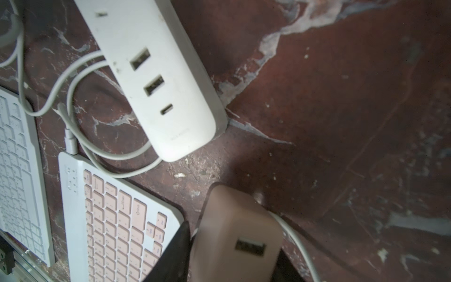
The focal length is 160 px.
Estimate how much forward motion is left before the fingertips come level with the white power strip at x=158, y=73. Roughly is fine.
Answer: 2 cm
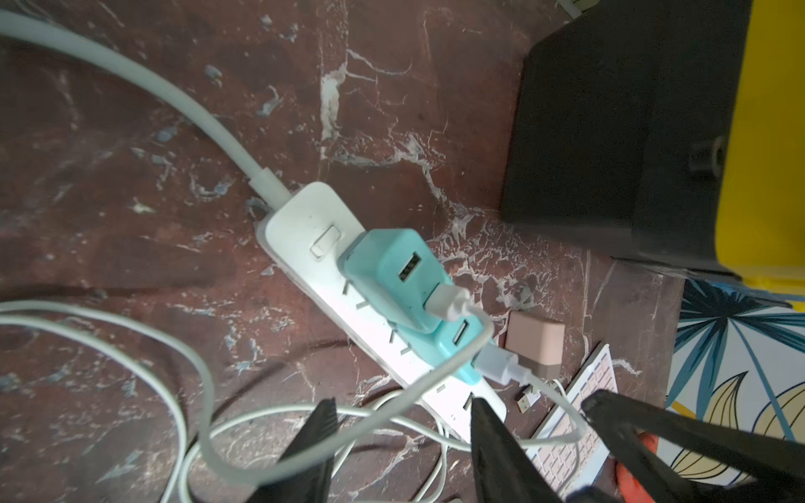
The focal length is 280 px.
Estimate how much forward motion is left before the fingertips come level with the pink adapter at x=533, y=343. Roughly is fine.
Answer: 11 cm
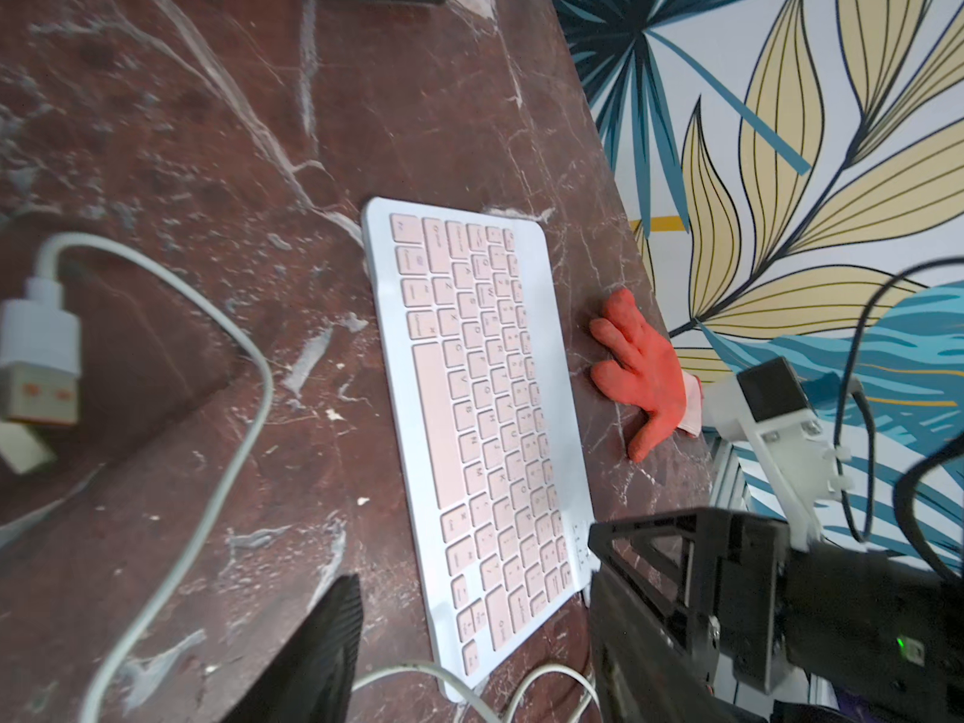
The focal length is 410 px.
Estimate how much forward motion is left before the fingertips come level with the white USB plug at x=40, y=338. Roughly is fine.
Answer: 4 cm
